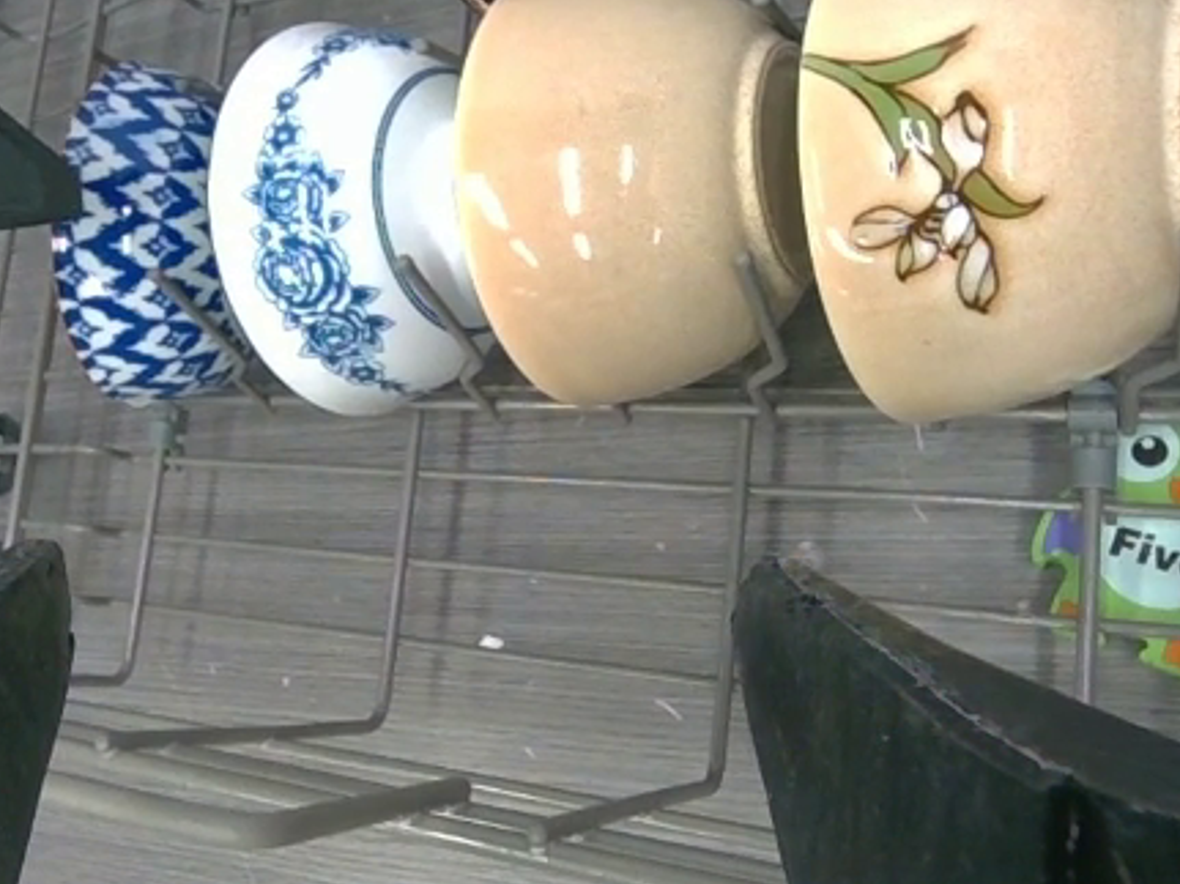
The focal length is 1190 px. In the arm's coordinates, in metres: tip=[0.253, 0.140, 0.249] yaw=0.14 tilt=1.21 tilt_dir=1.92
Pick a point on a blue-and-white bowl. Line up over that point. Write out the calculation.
Blue-and-white bowl: at (151, 359)
Where the gripper would land: (806, 693)
Offset right in the picture ~ -0.170 m
Offset up in the picture ~ 0.103 m
Picture right, in the arm's axes = (cos(yaw), sin(yaw)) = (cos(0.14), sin(0.14)) = (0.990, 0.140)
Picture up, in the arm's axes = (-sin(yaw), cos(yaw)) = (-0.140, 0.990)
Move = offset right * picture right + offset up * picture up = -0.170 * (0.990, 0.140) + 0.103 * (-0.140, 0.990) = (-0.183, 0.078) m
Target = tip + move = (0.253, 0.140) + (-0.183, 0.078) = (0.070, 0.218) m
Length of the move = sqrt((-0.183)**2 + 0.078**2) = 0.199 m
Lined up already (within 0.02 m)? 0.199 >= 0.02, so no
